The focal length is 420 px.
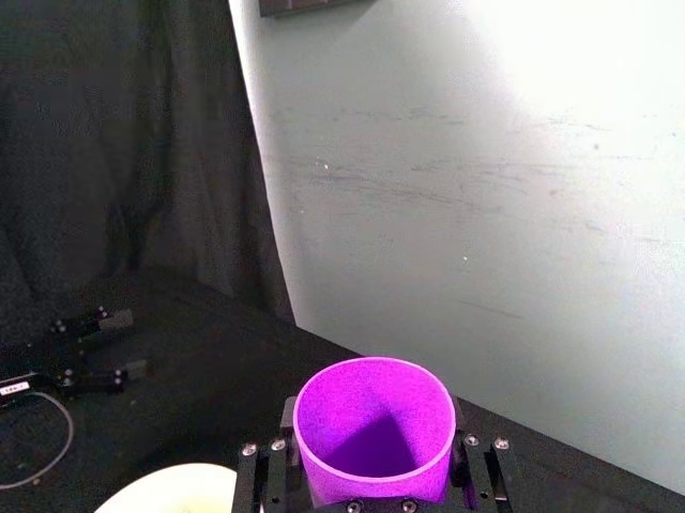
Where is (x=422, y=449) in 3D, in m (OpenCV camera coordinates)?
(0.030, 0.072, 0.157)

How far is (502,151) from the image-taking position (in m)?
0.651

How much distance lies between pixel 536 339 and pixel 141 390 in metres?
0.621

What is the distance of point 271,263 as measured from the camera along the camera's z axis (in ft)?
3.141

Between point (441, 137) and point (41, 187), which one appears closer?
point (441, 137)

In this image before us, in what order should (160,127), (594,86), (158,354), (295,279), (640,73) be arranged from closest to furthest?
(640,73), (594,86), (158,354), (160,127), (295,279)

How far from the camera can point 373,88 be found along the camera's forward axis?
0.758 meters

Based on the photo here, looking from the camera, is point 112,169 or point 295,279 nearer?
point 112,169

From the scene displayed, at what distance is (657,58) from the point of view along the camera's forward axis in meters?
0.499

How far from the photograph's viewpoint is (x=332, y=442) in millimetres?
159

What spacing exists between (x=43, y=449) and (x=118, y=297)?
0.364 metres

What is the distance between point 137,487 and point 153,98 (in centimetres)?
75.5

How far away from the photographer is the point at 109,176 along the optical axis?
2.714 feet

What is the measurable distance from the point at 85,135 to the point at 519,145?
2.502 ft

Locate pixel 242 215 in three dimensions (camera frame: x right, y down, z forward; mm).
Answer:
(-226, -96, 958)

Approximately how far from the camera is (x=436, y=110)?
69.6 cm

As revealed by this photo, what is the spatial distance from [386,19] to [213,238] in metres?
0.596

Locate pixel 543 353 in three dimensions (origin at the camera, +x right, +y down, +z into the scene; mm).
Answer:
(347, 165, 721)

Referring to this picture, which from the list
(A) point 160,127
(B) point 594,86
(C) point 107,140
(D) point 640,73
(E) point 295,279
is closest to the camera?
(D) point 640,73

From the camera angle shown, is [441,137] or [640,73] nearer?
[640,73]

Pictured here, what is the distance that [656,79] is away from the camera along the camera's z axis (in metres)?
0.506

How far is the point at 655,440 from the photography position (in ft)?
2.144

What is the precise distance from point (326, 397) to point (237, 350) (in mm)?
481
